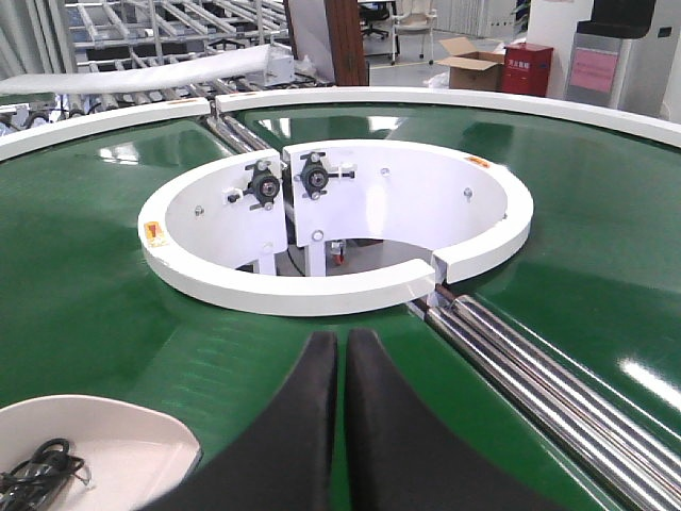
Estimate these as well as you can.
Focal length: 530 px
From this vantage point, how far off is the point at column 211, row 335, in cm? The camera is 61.3 cm from the point at column 211, row 335.
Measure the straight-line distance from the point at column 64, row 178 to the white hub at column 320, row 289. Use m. About 0.726 m apart.
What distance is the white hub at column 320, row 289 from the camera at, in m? The camera is 0.629 m from the white hub at column 320, row 289.
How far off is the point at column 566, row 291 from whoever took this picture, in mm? About 687 mm from the camera.
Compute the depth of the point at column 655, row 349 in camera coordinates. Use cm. That's 58.1 cm.
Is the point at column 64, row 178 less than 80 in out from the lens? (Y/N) Y
